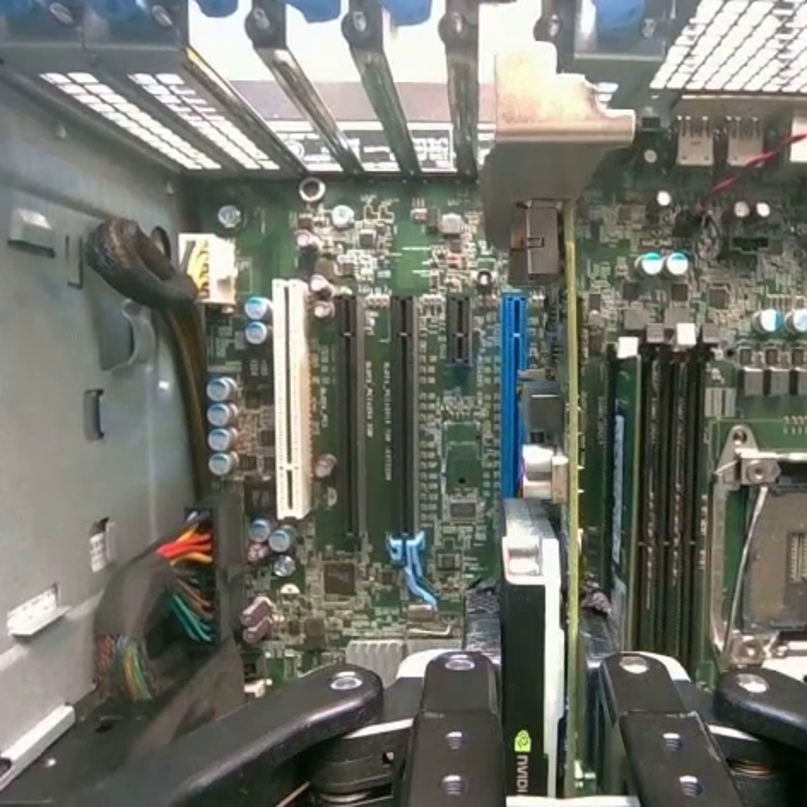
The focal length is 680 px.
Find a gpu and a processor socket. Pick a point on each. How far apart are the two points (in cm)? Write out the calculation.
Gpu: at (537, 602), depth ~ 12.2 cm
Processor socket: at (804, 558), depth ~ 26.4 cm
Difference in the image plane ~ 11.5 cm
Depth difference = 26.4 - 12.2 = 14.2 cm
Total distance = sqrt(difference in the image plane**2 + depth difference**2) = sqrt(11.5**2 + 14.2**2) = 18.3 cm
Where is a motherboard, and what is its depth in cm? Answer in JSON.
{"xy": [409, 433], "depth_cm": 25.4}
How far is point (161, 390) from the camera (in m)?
0.234
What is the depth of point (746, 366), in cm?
25.8
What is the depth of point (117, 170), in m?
0.204
